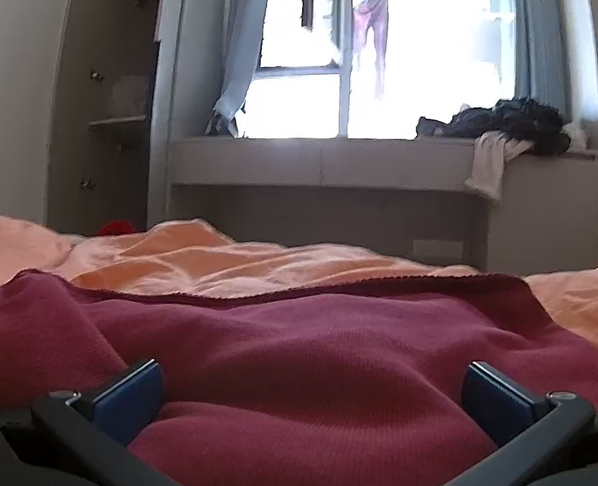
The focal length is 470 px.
Q1. Find the open wardrobe. Give the pixel, then the depth in feet.
A1. (x=107, y=92), 7.3ft

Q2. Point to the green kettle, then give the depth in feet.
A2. This photo doesn't show any green kettle.

Q3. How far do you reckon the point at (x=182, y=138) is from the point at (x=401, y=251) in feet?
A3. 3.9ft

Q4. Order the point at (x=220, y=114) and the point at (x=348, y=76) by distance to the camera: which is closest?
A4. The point at (x=220, y=114)

